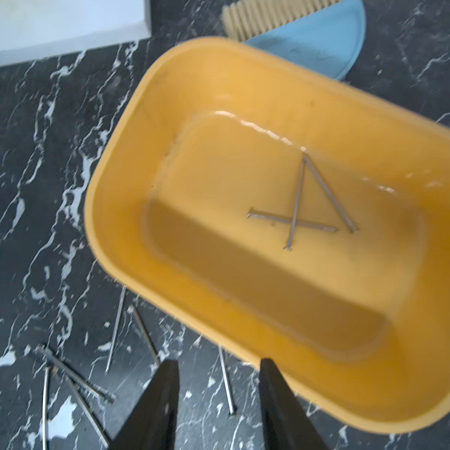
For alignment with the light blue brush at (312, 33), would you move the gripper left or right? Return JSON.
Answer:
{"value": "right"}
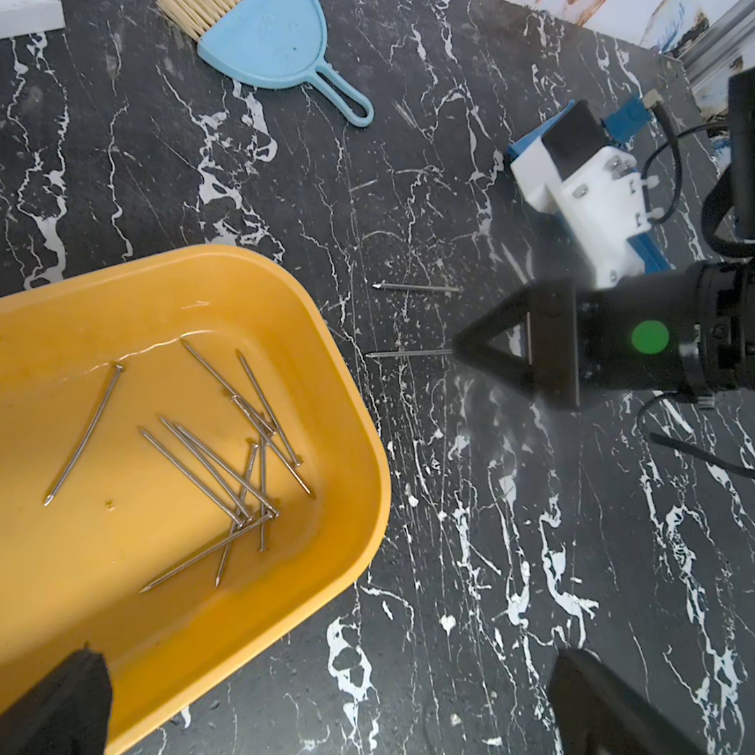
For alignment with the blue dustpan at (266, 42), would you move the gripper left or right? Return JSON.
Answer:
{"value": "left"}
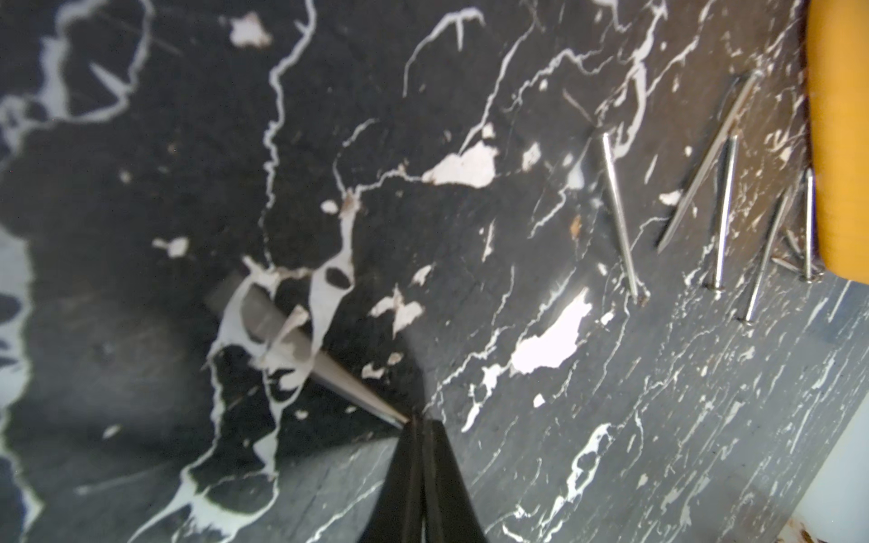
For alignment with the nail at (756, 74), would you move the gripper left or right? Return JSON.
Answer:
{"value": "right"}
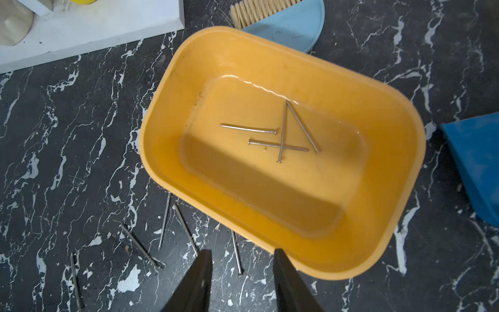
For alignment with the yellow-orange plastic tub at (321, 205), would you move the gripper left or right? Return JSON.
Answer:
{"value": "right"}
